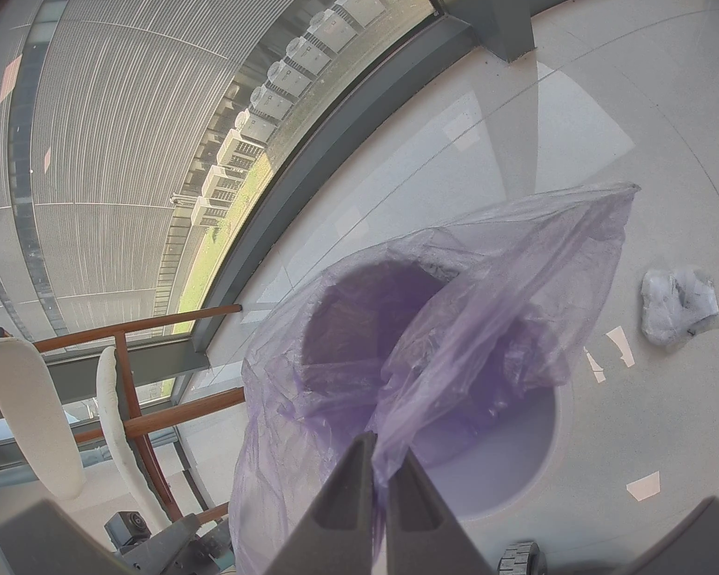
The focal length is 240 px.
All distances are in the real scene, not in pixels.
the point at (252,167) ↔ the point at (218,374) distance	87 cm.
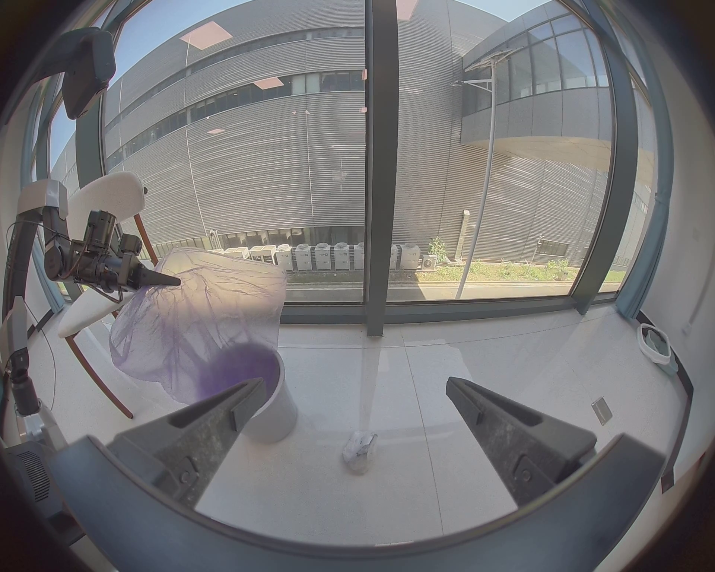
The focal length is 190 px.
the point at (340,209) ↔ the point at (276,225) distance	27 cm.
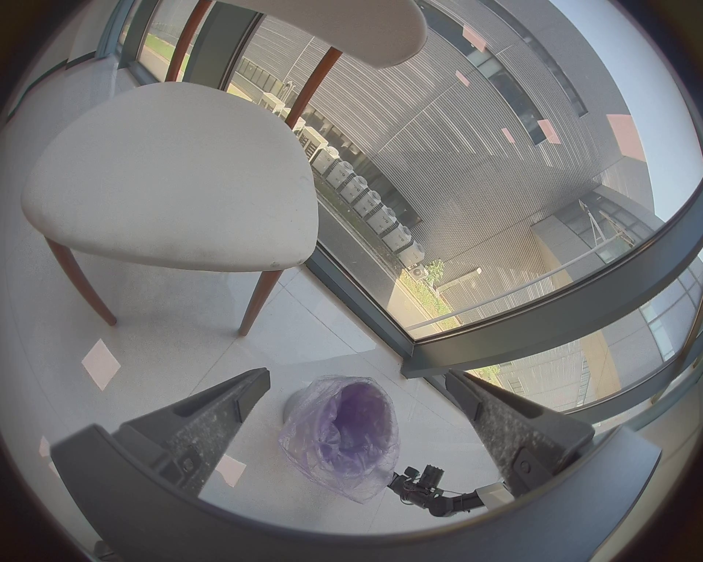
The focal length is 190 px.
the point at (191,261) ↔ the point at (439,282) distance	71 cm.
